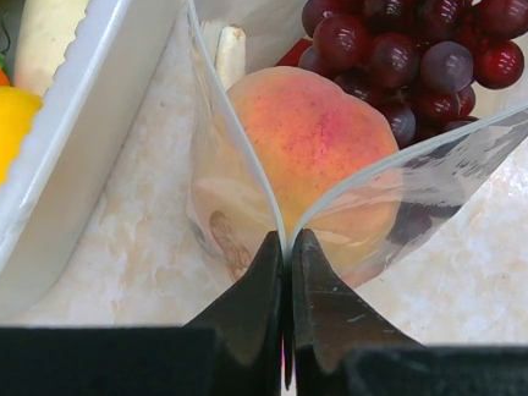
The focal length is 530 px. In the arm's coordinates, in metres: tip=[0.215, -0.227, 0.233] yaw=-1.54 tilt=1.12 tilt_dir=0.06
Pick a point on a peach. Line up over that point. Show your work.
Peach: at (317, 131)
Going straight down, the gripper lands at: (311, 280)
Error right in the image ≈ 0.007 m
Error up in the image ≈ 0.038 m
Image right, in the arm's axes = (cos(yaw), sin(yaw)) = (cos(-1.54), sin(-1.54)) = (0.031, -1.000)
Image up, in the arm's axes = (-sin(yaw), cos(yaw)) = (1.000, 0.031)
Move = error right × image right + error up × image up = 0.007 × (0.031, -1.000) + 0.038 × (1.000, 0.031) = (0.038, -0.006) m
New position = tip + move = (0.215, -0.227) + (0.038, -0.006) = (0.253, -0.233) m
Length of the move = √(0.038² + (-0.006)²) = 0.038 m
Lined up to begin with (within 0.02 m)? 0.038 ≥ 0.02, so no
